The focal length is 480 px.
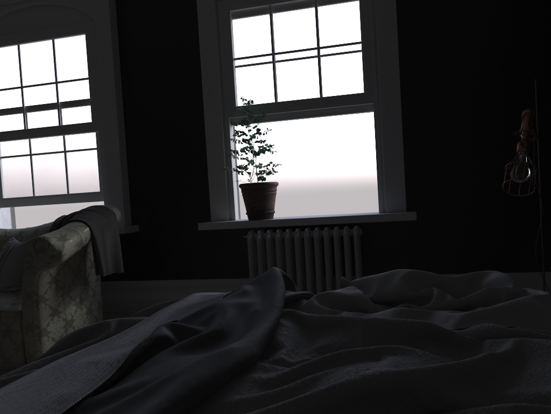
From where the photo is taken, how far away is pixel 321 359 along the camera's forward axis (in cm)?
117

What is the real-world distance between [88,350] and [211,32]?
12.7 feet

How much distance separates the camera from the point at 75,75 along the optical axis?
4.96 metres

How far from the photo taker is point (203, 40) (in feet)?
15.0

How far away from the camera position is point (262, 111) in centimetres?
451

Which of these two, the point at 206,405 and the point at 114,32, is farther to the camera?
the point at 114,32

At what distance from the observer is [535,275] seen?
13.6ft

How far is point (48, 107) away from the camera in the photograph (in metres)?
5.06

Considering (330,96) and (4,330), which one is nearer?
(4,330)

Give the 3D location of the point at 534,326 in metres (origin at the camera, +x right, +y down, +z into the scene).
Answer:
(0.70, 0.30, 1.29)

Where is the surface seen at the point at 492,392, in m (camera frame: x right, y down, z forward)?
(0.46, 0.37, 1.01)

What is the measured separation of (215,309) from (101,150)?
3.84 metres

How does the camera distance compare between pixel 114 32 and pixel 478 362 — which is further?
pixel 114 32

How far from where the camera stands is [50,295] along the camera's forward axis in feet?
11.3

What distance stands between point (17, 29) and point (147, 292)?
10.2 feet

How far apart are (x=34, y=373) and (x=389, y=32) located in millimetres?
3984

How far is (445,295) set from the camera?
1566 mm

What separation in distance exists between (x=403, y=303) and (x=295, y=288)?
536mm

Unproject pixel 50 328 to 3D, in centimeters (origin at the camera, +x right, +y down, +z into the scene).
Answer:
(-162, 81, 344)

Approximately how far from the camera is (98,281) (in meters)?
4.08

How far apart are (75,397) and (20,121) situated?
4955 mm

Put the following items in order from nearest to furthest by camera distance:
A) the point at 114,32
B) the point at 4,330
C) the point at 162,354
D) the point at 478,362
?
the point at 478,362
the point at 162,354
the point at 4,330
the point at 114,32

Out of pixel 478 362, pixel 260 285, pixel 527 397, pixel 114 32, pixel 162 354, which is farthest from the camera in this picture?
pixel 114 32
